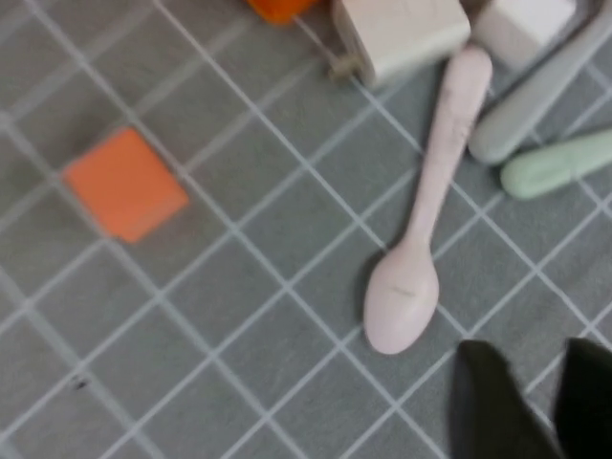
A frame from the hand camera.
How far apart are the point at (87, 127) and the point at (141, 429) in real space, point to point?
Approx. 15.6 cm
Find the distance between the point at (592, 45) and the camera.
Approx. 30.7 cm
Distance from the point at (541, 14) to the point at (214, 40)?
Approx. 16.5 cm
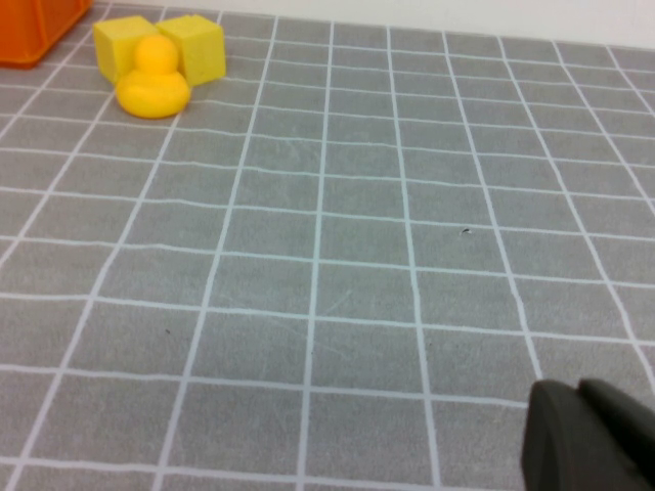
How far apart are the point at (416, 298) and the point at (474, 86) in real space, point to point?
Approx. 26.1 cm
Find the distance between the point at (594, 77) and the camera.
Approx. 53.7 cm
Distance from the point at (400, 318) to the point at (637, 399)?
Approx. 10.9 cm
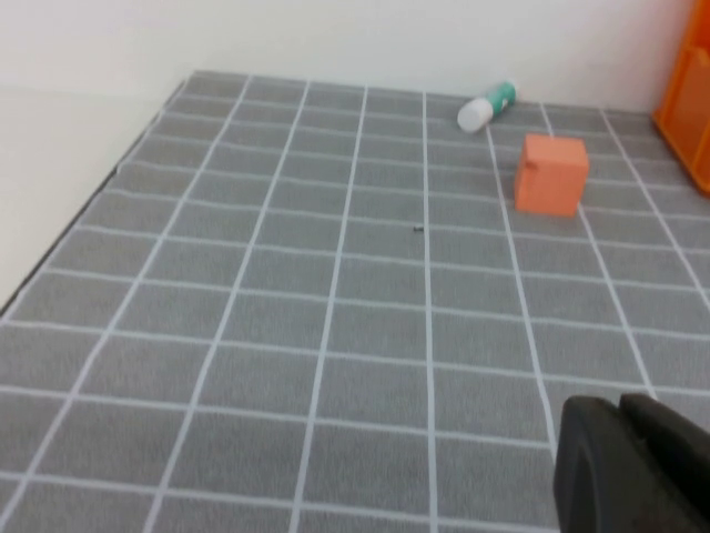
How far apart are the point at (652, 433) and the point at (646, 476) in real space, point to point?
Approx. 1.4 cm
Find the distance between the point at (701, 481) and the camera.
Approx. 8.4 cm
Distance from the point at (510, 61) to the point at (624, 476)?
Approx. 43.5 cm
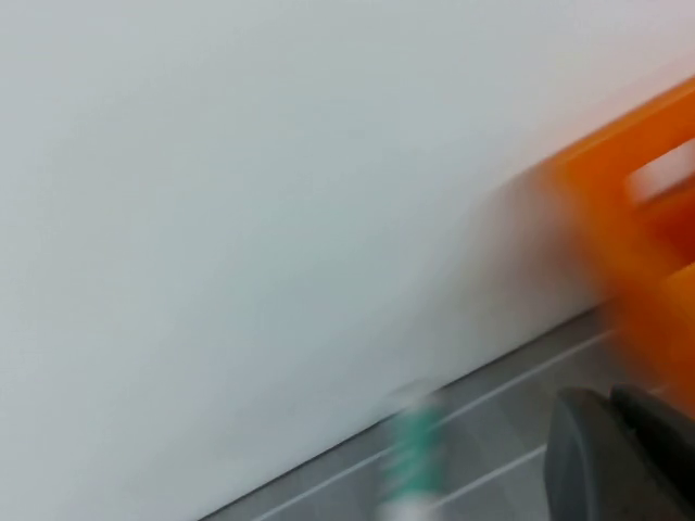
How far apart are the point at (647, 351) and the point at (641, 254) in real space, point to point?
Approx. 8.2 cm
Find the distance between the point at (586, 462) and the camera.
Approx. 8.5 cm
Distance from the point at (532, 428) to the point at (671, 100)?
Approx. 18.1 cm
